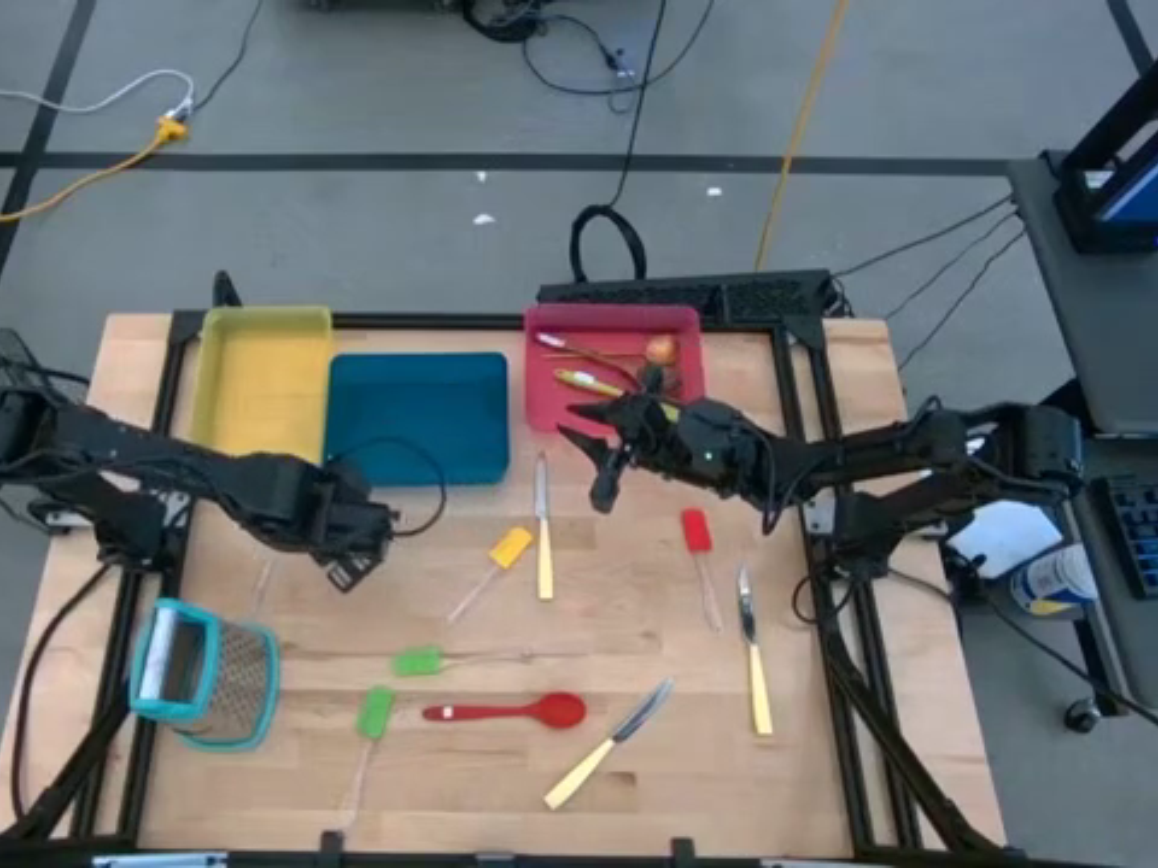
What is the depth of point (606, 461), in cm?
89.3
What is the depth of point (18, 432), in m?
0.685
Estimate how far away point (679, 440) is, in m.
0.869
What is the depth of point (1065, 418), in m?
0.679
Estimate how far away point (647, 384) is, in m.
0.907
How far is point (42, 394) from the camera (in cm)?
68.6
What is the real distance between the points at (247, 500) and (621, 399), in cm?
43.9
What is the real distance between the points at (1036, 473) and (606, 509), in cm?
40.6
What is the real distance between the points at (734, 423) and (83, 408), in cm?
61.9
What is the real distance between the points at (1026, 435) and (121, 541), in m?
0.935
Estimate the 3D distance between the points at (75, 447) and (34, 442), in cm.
8.2
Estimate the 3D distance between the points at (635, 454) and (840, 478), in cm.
20.8
